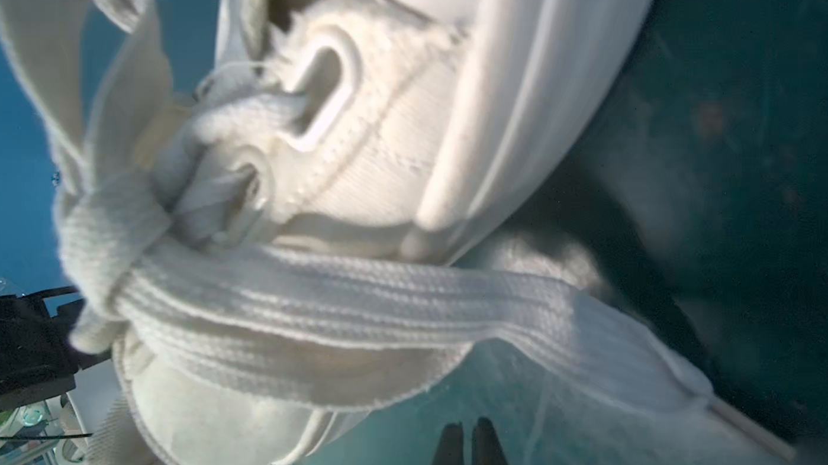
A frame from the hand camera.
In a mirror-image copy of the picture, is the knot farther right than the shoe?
yes
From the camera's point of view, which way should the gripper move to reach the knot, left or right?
left
